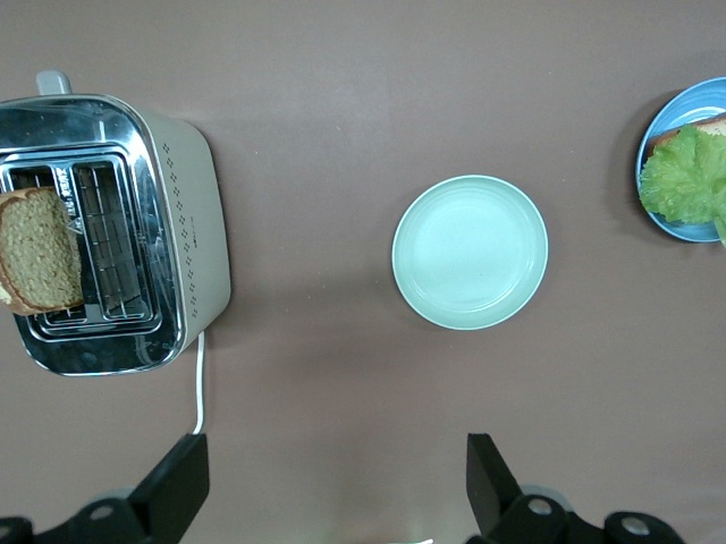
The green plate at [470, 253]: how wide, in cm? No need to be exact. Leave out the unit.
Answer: 20
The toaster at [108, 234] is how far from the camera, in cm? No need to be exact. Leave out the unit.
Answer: 40
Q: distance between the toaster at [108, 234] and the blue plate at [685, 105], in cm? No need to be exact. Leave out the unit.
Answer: 67
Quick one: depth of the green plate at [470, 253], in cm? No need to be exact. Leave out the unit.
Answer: 57
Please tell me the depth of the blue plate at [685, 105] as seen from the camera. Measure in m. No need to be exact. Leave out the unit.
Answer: 0.54
